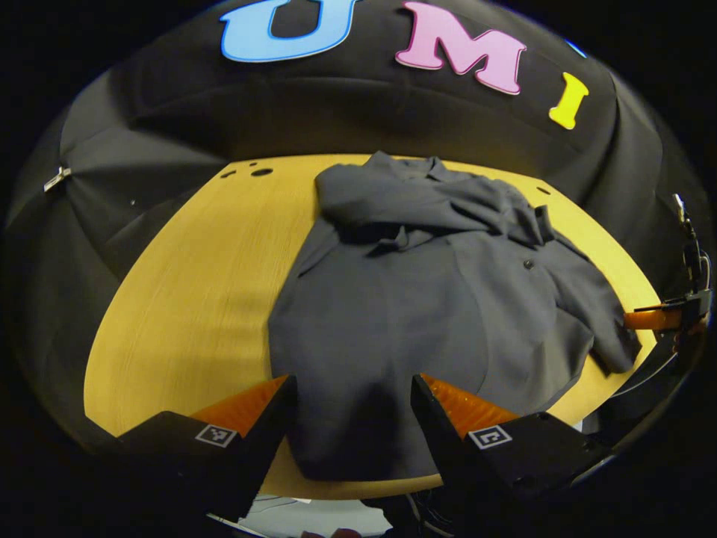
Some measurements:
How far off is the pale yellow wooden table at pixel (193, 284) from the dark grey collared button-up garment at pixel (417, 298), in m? Approx. 0.245 metres.
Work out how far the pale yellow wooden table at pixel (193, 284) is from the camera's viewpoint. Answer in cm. Approx. 22.7 centimetres.
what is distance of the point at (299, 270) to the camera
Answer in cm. Approx. 23.8 centimetres.
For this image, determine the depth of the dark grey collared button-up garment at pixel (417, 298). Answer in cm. Approx. 21.3 centimetres.
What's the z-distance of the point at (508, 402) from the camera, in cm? Approx. 13.5 centimetres.
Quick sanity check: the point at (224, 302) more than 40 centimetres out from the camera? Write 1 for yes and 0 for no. 0
